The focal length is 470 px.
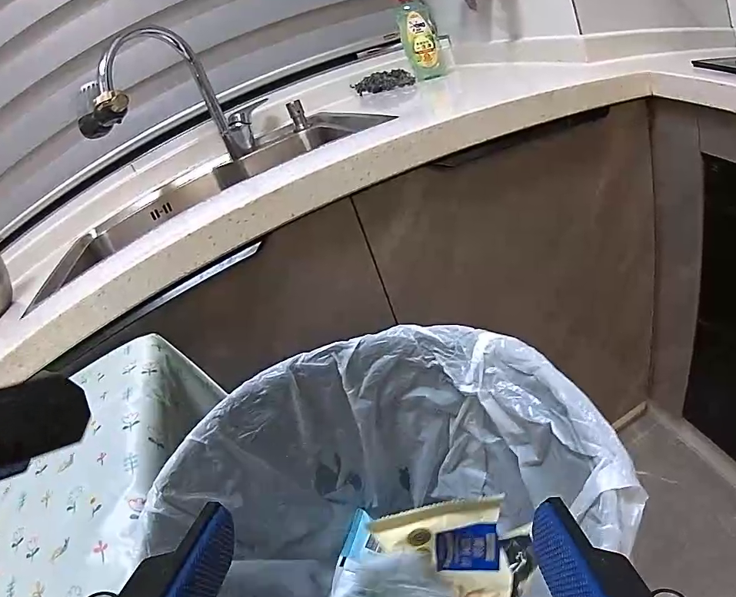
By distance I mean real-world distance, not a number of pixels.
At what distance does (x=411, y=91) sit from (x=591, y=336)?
55.3 centimetres

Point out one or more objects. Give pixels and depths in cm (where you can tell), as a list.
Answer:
- clear plastic bag (581,439)
- blue label (461,547): 26.4 cm

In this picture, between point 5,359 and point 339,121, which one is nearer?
point 5,359

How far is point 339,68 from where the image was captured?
1.044 meters

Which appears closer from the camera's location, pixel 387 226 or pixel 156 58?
pixel 387 226

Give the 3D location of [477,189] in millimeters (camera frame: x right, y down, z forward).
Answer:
(136, -141, 585)

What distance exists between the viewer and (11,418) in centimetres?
8.4

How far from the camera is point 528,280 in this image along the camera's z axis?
2.197ft

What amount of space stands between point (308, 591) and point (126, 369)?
262mm

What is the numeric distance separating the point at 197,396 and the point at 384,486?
0.211 metres

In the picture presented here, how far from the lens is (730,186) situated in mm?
547

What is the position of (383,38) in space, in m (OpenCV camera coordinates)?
(0.032, -0.646, 1.051)

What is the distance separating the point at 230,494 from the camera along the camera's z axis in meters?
0.283

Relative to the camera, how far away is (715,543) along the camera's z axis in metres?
0.664

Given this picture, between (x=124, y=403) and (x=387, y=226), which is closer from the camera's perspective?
(x=124, y=403)

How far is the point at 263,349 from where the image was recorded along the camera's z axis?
56.2cm

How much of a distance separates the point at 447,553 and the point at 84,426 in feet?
0.779

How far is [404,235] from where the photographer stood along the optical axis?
1.881 feet
